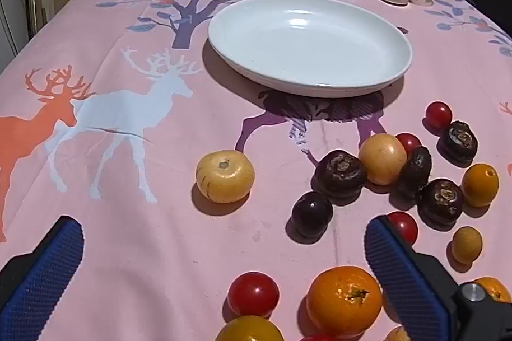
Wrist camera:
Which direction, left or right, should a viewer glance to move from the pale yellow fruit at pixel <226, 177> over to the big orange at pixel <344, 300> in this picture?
right
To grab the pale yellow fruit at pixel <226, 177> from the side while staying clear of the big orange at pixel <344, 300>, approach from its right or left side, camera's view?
left
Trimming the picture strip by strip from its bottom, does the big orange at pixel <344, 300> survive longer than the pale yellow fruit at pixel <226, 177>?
no
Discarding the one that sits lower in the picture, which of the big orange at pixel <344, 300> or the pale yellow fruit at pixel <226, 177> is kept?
the pale yellow fruit
